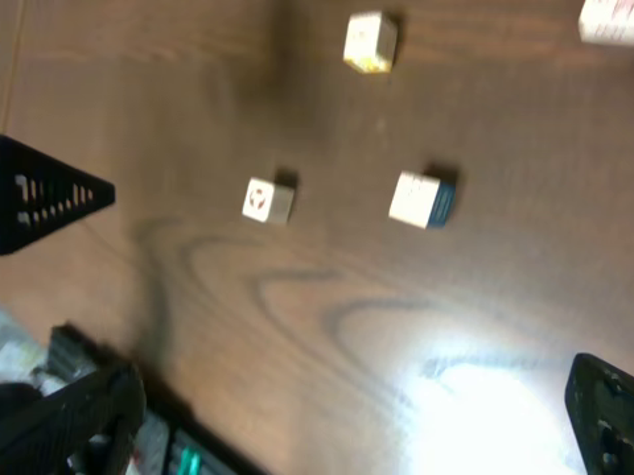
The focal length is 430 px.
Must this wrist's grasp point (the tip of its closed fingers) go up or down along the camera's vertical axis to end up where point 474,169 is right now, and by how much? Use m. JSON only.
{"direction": "up", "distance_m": 0.082}

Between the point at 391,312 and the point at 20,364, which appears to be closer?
the point at 391,312

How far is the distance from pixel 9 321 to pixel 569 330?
2.854 ft

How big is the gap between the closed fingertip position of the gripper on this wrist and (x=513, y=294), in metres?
0.217

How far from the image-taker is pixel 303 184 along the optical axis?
38.6 centimetres

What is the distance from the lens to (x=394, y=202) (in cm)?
29.6

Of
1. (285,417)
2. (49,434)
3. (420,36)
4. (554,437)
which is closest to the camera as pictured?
(49,434)

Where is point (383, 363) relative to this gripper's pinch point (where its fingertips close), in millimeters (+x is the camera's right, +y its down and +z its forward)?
(46, 63, 236)

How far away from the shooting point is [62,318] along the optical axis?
2.158ft

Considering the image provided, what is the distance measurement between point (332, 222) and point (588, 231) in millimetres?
192

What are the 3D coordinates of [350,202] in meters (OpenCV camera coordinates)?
(0.029, -0.029, 0.355)

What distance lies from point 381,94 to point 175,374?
0.371 meters

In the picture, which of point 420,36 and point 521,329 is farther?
point 420,36

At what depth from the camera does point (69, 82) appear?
679mm

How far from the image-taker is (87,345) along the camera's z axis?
1.999ft

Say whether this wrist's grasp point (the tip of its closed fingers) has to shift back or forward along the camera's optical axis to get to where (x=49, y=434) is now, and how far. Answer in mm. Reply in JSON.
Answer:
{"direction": "back", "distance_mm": 24}

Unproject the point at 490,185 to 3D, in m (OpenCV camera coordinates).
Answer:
(0.119, -0.036, 0.285)

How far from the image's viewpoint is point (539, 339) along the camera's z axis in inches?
10.33

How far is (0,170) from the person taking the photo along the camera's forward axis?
0.800 feet

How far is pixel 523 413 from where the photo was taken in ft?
0.875

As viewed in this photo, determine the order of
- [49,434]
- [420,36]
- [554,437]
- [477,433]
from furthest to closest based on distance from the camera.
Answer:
[420,36]
[477,433]
[554,437]
[49,434]

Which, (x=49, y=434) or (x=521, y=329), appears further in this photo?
(x=521, y=329)

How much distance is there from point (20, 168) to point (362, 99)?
9.47 inches

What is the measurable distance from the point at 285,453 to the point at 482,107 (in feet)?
1.093

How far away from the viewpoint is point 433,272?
0.308m

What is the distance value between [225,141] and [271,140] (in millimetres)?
66

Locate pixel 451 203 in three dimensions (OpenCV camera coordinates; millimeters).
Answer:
(97, -24, 302)
